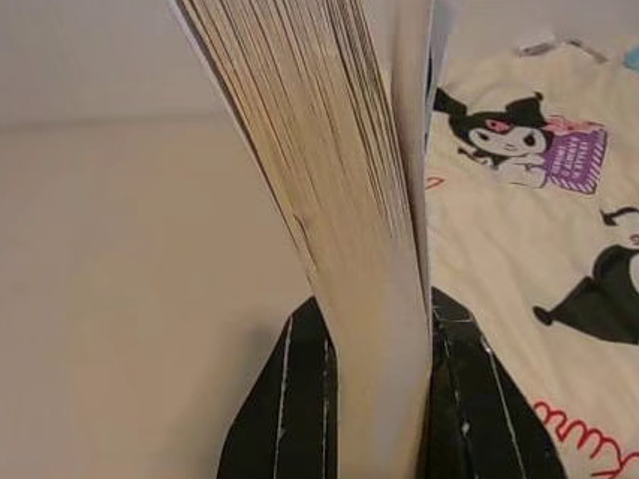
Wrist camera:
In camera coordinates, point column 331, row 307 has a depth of 74 millimetres.
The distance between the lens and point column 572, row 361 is 504 millimetres.
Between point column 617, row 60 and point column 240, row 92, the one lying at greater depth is point column 617, row 60.
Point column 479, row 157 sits 815 millimetres from the camera.
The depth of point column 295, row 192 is 71 millimetres.
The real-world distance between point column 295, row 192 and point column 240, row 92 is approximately 13 millimetres.
